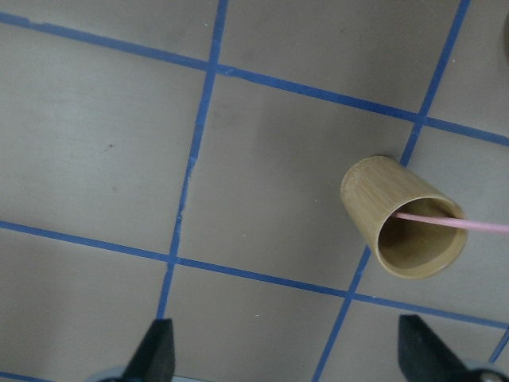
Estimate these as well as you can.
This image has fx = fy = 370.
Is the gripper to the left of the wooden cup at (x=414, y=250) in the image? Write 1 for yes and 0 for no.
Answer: 1
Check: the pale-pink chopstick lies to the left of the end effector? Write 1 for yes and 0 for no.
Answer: 0
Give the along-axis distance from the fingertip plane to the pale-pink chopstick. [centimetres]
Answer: 15.6
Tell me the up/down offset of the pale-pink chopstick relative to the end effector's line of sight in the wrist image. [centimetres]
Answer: 1.7 up
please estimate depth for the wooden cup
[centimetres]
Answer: 36.0
